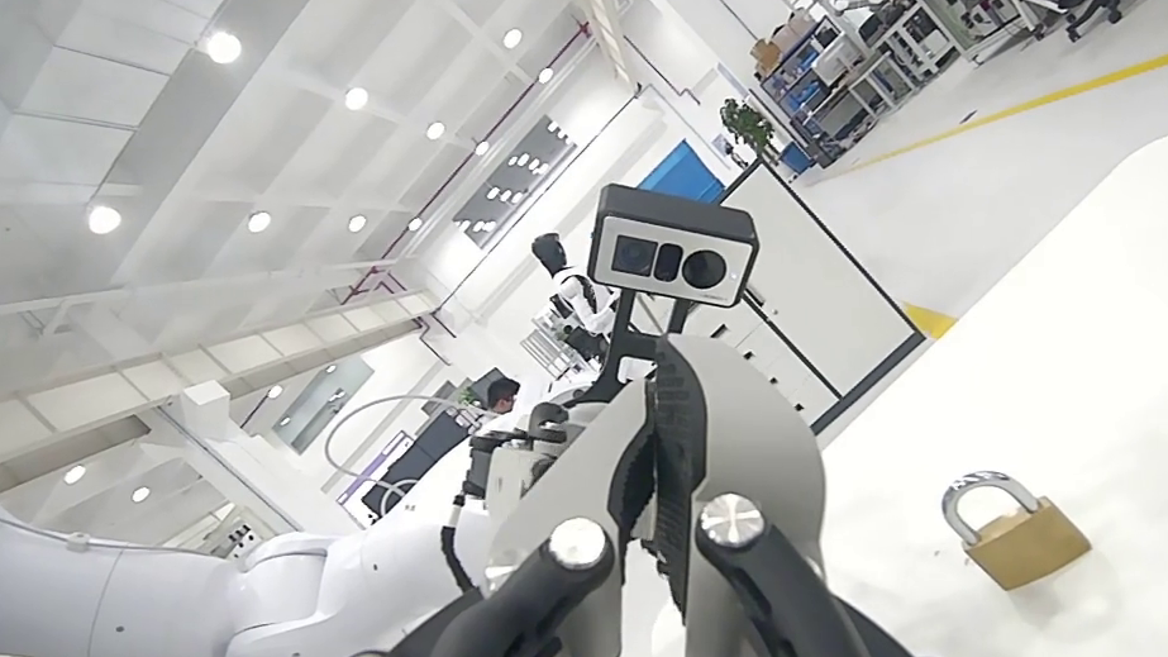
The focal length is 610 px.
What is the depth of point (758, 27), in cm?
473.7
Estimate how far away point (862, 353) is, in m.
2.296
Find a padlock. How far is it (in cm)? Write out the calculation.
Position in the image: (1016, 539)
Edges: (974, 563), (1040, 498)
Apparent span = √((1040 − 974)² + (563 − 498)²) = 93 px
True span ≈ 4.2 cm
Distance = focal length × true span ÷ apparent span = 610 × 4.2 ÷ 93 = 27.5 cm
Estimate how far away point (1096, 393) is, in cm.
32.4
